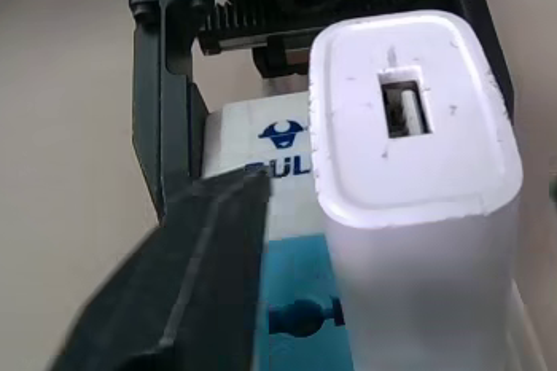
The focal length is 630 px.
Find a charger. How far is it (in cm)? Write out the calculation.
Pixel: (411, 222)
Opposite edges: (326, 227), (519, 195)
Span in pixels = √((519 - 326)² + (227 - 195)²) = 196 px
Real span ≈ 2.5 cm
Distance from the camera = focal length × real span / span in pixels = 630 × 2.5 / 196 = 8.0 cm
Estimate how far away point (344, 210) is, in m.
0.077
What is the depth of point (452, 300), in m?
0.085
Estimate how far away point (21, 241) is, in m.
0.169
